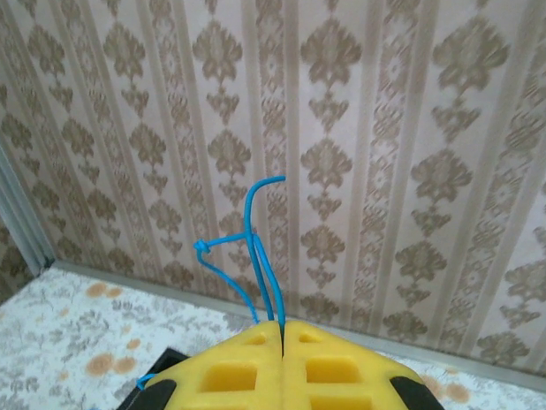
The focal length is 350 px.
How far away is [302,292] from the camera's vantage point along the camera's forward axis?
1.942 ft

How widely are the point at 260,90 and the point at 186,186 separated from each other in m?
0.207

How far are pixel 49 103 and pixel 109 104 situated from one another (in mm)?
125

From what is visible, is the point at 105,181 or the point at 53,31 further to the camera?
the point at 105,181

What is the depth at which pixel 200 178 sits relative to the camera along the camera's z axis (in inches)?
21.33

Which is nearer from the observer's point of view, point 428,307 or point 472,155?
point 472,155

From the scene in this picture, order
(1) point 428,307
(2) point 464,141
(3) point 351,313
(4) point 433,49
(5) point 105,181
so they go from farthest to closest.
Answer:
1. (5) point 105,181
2. (3) point 351,313
3. (1) point 428,307
4. (2) point 464,141
5. (4) point 433,49

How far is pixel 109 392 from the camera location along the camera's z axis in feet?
1.657

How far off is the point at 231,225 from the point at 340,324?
0.259 meters

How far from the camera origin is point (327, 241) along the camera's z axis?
521 millimetres

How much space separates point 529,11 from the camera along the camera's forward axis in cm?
31.3

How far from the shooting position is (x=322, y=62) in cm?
39.5

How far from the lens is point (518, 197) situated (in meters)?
0.396

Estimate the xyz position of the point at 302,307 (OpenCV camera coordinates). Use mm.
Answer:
(53, 183, 611)

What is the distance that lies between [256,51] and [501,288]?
1.472 ft

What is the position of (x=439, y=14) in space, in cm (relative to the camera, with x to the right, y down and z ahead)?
(16.5, -18.8, 33.6)

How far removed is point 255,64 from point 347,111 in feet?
0.414

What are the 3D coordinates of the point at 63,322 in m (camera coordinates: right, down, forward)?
(-0.378, 0.212, 0.618)

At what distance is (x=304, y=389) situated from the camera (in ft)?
0.198

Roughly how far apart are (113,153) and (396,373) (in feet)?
1.966

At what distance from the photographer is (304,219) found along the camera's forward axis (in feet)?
1.686

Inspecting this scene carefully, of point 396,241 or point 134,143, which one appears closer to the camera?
point 396,241

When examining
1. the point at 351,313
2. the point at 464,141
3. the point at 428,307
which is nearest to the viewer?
the point at 464,141
